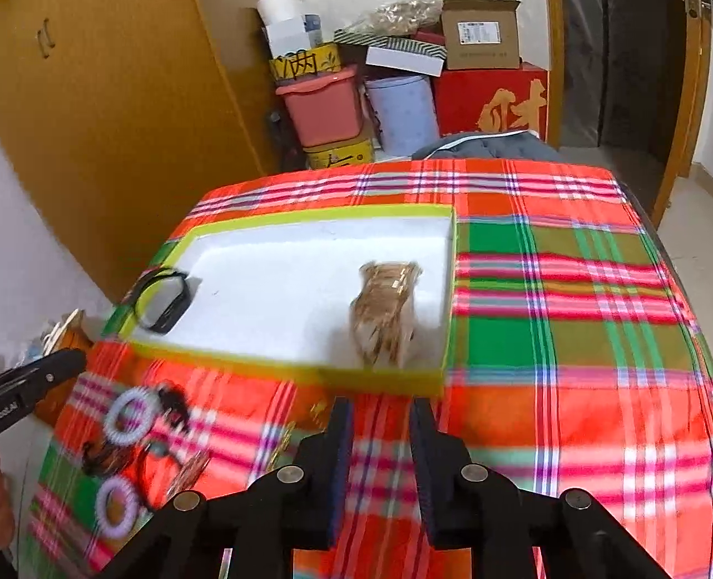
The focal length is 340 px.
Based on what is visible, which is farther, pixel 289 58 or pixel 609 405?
pixel 289 58

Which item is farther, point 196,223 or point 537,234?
point 196,223

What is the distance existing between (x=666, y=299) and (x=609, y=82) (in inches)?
65.19

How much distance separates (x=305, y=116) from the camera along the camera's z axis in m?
0.867

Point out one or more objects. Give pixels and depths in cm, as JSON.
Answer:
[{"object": "plaid-covered counter", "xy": [575, 339], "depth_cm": 19.1}]

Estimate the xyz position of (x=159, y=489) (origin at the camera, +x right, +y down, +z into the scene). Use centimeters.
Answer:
(-14.4, 13.6, 18.2)

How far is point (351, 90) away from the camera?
33.38 inches

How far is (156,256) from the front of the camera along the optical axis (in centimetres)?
40.4

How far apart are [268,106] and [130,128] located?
14.60 inches

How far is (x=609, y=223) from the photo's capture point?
256 mm

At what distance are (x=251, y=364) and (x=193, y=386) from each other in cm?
7.2

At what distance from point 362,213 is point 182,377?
204 millimetres

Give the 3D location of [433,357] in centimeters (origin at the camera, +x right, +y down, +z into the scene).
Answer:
(4.8, 4.3, 20.9)

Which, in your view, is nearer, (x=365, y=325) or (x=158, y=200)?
(x=365, y=325)

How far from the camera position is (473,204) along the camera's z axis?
312 mm

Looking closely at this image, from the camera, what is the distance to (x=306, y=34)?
73.5 cm

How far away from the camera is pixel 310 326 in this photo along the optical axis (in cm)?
25.1

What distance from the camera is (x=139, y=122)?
615 mm
